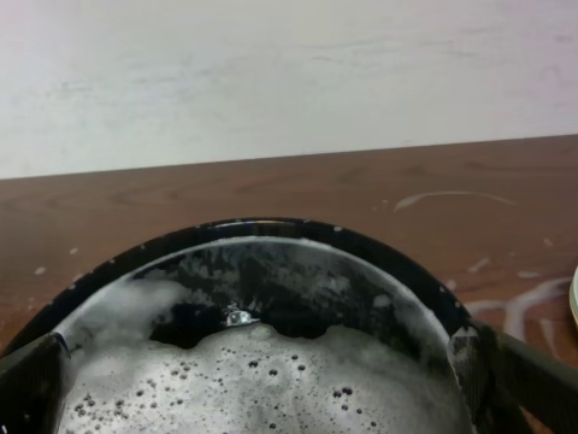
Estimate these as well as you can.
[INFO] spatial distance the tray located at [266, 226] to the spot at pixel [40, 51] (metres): 0.462
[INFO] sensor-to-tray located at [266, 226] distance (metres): 0.420
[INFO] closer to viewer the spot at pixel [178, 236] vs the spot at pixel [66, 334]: spot at pixel [66, 334]
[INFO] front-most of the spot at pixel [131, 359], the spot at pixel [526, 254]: spot at pixel [131, 359]
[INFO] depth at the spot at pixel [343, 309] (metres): 0.329
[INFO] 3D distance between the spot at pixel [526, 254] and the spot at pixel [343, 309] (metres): 0.183
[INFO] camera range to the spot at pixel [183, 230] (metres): 0.421
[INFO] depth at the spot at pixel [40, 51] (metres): 0.557
